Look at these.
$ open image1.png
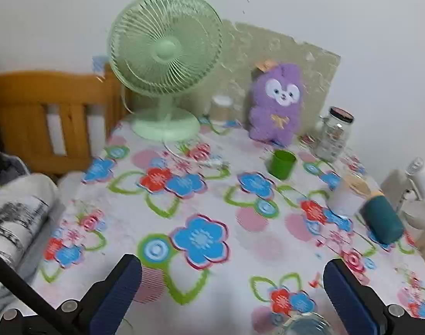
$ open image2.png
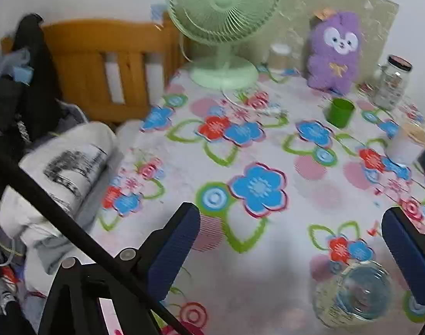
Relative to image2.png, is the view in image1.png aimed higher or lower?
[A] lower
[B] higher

B

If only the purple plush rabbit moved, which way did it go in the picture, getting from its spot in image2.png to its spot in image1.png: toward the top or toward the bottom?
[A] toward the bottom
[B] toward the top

A

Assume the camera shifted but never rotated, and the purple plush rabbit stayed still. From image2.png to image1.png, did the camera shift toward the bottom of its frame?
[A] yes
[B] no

B

